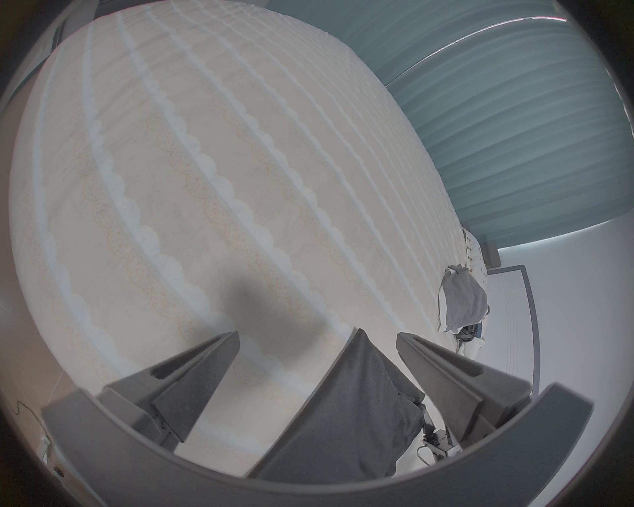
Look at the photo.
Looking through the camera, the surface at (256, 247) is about 14.7 centimetres away.
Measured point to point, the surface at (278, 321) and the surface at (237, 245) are 7.6 centimetres apart.
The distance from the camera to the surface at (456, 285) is 41.4 centimetres.
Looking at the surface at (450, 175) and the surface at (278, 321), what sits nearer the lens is the surface at (278, 321).
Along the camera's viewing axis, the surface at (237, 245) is 13.7 centimetres out.
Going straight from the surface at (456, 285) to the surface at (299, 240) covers 50.1 centimetres.
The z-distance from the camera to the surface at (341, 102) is 30.1 centimetres.
